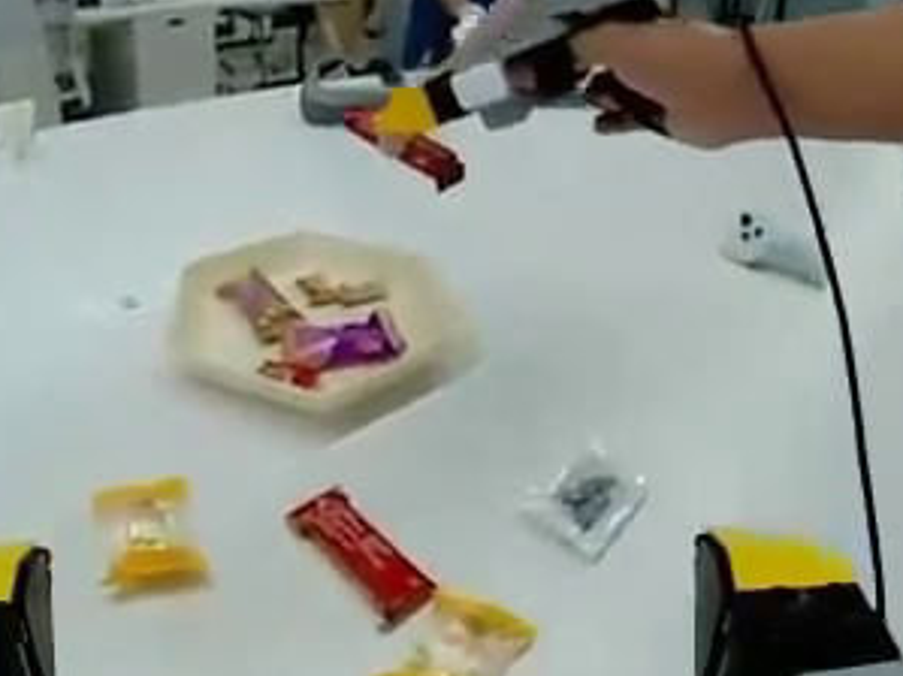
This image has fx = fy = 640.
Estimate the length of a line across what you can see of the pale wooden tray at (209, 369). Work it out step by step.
True size: about 21.8 cm
Edges: (175, 301), (466, 359)
Size in the image = sqrt((466 - 175)^2 + (359 - 301)^2) = 297 px
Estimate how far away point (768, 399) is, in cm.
40.4
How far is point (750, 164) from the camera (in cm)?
91.4
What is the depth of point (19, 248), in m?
0.578
